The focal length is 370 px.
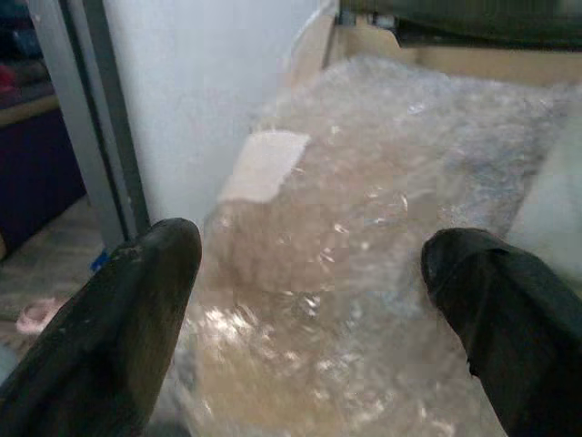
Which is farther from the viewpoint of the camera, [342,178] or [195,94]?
[195,94]

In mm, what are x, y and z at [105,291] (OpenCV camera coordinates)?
(-33, 13, 64)

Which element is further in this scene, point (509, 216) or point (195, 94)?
point (195, 94)

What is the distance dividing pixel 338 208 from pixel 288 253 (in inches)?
0.80

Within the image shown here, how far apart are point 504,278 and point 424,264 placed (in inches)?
1.12

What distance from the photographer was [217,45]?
0.530 metres

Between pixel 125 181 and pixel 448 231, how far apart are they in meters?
0.650

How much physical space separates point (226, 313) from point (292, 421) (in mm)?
34

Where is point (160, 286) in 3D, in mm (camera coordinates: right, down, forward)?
(-27, 14, 75)

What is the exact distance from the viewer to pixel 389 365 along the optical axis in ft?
0.308

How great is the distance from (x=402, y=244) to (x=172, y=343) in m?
0.066

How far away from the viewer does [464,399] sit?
8.7 centimetres

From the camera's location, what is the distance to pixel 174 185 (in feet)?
2.195

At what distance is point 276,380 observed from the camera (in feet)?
0.328

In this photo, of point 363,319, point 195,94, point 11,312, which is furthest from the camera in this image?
point 11,312

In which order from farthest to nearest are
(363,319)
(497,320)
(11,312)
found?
(11,312) > (363,319) > (497,320)

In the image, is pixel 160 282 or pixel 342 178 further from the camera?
pixel 342 178

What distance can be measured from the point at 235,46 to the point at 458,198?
500 millimetres

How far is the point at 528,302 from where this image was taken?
0.211 feet

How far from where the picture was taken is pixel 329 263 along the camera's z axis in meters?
0.107

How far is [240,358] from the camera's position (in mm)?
103

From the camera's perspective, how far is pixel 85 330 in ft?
0.189

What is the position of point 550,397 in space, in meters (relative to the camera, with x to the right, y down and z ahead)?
(0.042, 0.029, 0.061)
